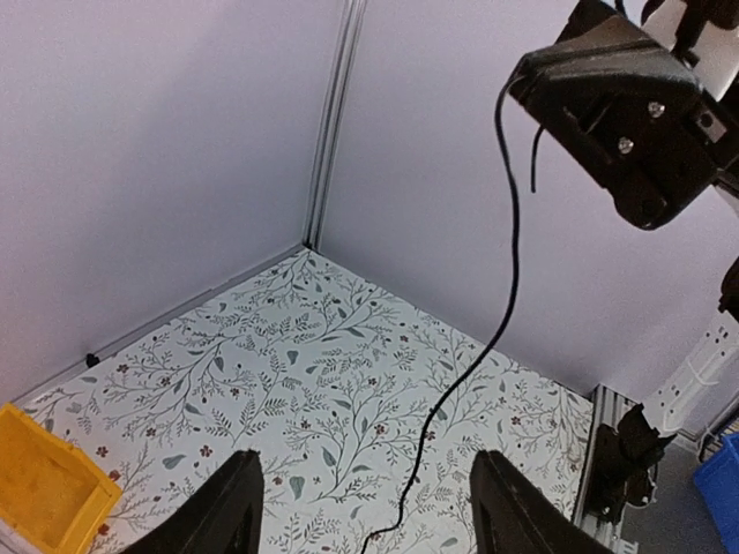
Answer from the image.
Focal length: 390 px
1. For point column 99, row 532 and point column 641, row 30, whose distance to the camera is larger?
Point column 99, row 532.
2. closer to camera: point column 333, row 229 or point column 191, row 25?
Point column 191, row 25.
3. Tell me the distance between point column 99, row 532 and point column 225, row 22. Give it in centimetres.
Approx. 68.8 centimetres.
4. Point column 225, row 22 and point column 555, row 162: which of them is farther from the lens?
Point column 555, row 162.
